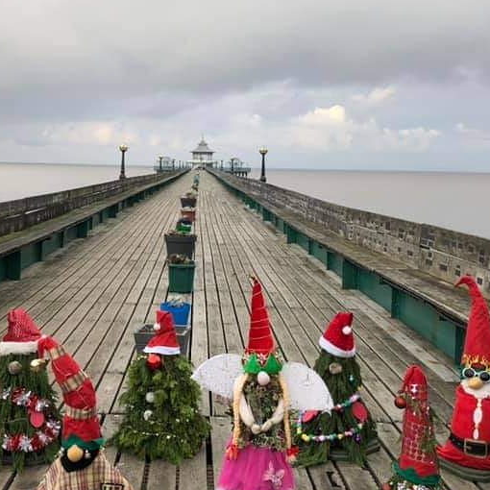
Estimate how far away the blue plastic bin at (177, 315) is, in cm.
594.1
